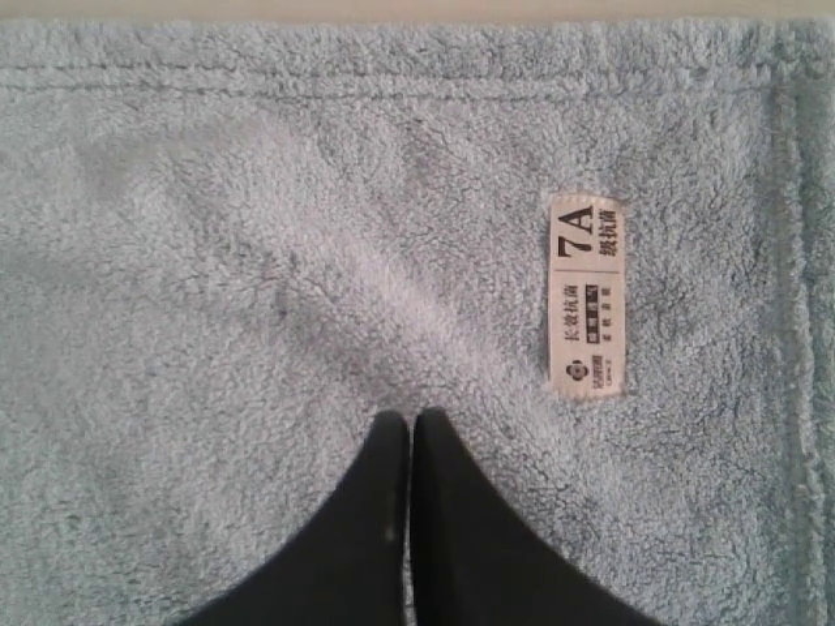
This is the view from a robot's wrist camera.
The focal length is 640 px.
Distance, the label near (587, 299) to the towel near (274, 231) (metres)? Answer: Best guess: 0.091 metres.
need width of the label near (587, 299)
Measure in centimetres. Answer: The label near (587, 299): about 2.1 centimetres.
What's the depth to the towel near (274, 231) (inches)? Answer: Roughly 7.4 inches.
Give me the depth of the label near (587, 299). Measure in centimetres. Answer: I'd estimate 17.8 centimetres.
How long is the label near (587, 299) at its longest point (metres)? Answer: Around 0.057 metres long.
